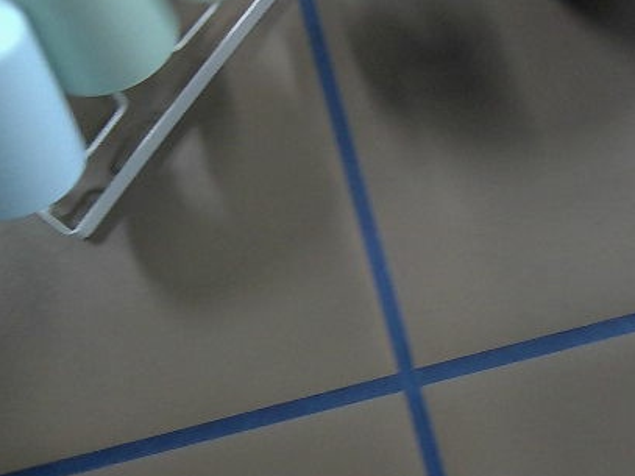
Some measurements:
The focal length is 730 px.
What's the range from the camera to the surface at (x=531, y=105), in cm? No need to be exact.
41 cm.

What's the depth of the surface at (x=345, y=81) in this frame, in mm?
432 mm.

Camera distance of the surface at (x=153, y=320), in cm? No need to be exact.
42 cm.

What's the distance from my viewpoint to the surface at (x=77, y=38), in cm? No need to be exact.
32 cm.

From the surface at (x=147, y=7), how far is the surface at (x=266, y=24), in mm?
129 mm.

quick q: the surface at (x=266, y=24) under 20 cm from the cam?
No.

